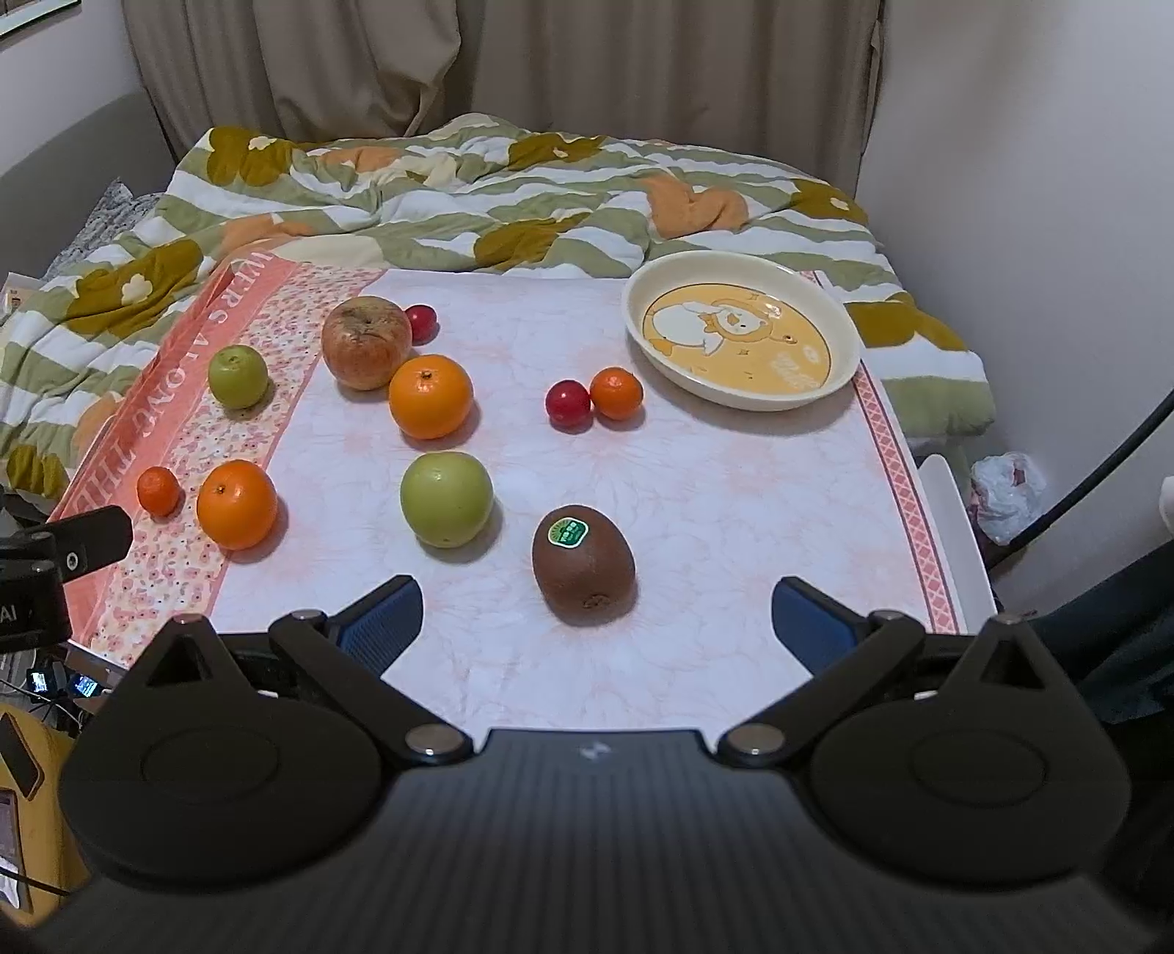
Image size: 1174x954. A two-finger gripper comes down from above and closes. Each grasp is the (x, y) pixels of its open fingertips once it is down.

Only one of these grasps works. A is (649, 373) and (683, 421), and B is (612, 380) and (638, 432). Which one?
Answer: B

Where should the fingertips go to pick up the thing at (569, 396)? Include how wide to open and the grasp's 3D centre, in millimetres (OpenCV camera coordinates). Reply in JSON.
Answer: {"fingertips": [[531, 409], [655, 408]], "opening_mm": 87, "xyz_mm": [1, -30, 383]}

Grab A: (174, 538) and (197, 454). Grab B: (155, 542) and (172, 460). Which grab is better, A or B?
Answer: B

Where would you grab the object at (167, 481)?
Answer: [[140, 525], [189, 473]]

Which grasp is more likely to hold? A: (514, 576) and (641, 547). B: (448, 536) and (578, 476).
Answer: A

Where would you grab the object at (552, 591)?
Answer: [[514, 565], [650, 569]]

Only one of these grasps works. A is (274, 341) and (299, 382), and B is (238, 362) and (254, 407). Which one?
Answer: B

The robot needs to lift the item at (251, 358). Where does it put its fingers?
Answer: [[212, 412], [269, 360]]

